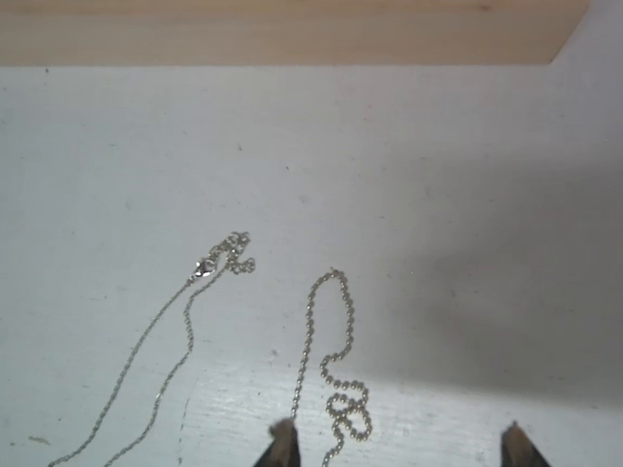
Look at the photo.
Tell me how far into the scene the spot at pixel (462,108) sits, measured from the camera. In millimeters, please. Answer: ~137 millimetres
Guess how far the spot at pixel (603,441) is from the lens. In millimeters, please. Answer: ~119 millimetres
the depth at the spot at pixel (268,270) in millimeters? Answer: ~161 millimetres
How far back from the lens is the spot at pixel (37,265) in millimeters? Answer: ~194 millimetres
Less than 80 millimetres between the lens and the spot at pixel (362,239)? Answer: no
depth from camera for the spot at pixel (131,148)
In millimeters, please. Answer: ~181 millimetres
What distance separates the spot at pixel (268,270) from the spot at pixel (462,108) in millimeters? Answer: ~101 millimetres
